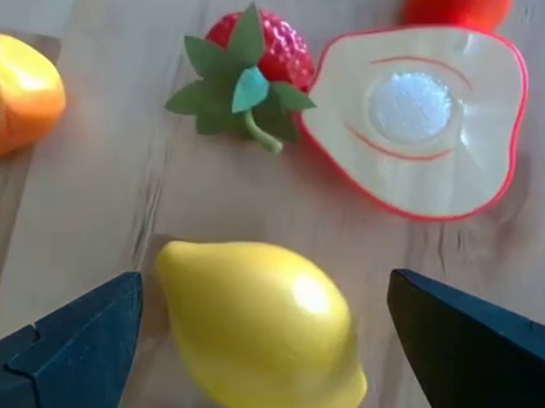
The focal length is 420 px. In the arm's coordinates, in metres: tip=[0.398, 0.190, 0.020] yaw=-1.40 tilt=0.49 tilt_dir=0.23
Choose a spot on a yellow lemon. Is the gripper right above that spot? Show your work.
Yellow lemon: pixel (262, 328)
Spot straight below the gripper: (274, 284)
Offset right in the image ≈ -0.003 m
Offset up in the image ≈ -0.010 m
Image right, in the arm's axes = (cos(yaw), sin(yaw)) = (cos(-1.40), sin(-1.40)) = (0.170, -0.985)
Image up, in the arm's axes = (-sin(yaw), cos(yaw)) = (0.985, 0.170)
Move = offset right * image right + offset up * image up = -0.003 * (0.170, -0.985) + (-0.010) * (0.985, 0.170) = (-0.010, 0.001) m
New position = tip + move = (0.398, 0.190) + (-0.010, 0.001) = (0.388, 0.191) m
Distance to move = sqrt((-0.010)^2 + 0.001^2) = 0.010 m
Lined up (within 0.02 m)? 0.010 < 0.02, so yes
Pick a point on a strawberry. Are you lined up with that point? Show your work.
Strawberry: pixel (246, 55)
Spot straight below the gripper: (274, 284)
Offset right in the image ≈ -0.007 m
Offset up in the image ≈ 0.059 m
Image right, in the arm's axes = (cos(yaw), sin(yaw)) = (cos(-1.40), sin(-1.40)) = (0.170, -0.985)
Image up, in the arm's axes = (-sin(yaw), cos(yaw)) = (0.985, 0.170)
Move = offset right * image right + offset up * image up = -0.007 * (0.170, -0.985) + 0.059 * (0.985, 0.170) = (0.057, 0.017) m
New position = tip + move = (0.398, 0.190) + (0.057, 0.017) = (0.455, 0.207) m
Distance to move = sqrt(0.057^2 + 0.017^2) = 0.059 m
Lined up (within 0.02 m)? 0.059 >= 0.02, so no
